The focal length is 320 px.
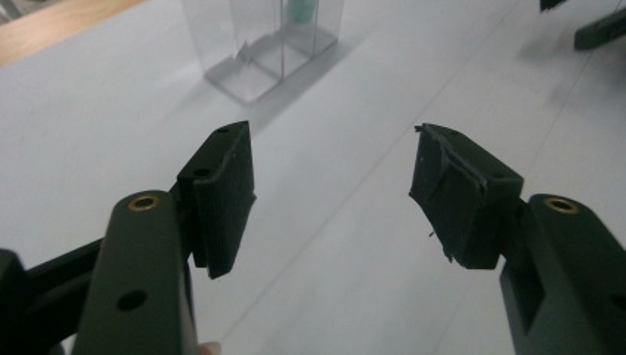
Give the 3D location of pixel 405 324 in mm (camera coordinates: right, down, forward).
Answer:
(52, 82, 179)

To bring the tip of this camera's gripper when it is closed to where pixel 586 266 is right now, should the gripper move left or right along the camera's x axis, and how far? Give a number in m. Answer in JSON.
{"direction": "right", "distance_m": 0.046}

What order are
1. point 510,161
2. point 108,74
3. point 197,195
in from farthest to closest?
point 108,74 → point 510,161 → point 197,195

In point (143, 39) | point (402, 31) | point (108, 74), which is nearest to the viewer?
point (108, 74)

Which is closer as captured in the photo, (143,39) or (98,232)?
(98,232)

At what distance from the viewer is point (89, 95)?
0.26 metres

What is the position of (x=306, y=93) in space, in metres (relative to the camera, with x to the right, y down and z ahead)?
(-0.006, -0.071, 0.274)

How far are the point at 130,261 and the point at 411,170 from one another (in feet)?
0.68

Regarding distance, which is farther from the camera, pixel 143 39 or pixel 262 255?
pixel 143 39

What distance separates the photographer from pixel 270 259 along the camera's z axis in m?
0.20

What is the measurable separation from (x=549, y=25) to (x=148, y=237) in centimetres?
45.3

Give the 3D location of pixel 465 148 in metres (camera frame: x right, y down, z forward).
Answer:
(0.045, -0.009, 0.094)

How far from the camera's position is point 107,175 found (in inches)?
8.69

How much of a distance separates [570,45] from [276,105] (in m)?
0.32

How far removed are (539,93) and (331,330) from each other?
0.28m

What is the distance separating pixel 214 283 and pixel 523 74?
327mm

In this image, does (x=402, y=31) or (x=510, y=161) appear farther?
(x=402, y=31)

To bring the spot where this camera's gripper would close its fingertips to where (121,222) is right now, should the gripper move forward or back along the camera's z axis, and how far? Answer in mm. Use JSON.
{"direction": "back", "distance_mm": 38}

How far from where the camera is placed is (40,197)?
0.686 feet

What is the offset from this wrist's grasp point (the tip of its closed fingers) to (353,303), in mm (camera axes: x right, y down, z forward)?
(19, 77, 77)

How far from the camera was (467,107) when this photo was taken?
10.90 inches

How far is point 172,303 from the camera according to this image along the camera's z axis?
0.172ft

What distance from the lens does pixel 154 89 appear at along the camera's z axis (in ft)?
0.88

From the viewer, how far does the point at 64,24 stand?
33.0cm

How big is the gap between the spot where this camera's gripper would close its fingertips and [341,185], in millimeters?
121

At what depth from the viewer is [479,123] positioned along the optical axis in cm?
26.7

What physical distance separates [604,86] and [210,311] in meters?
0.39
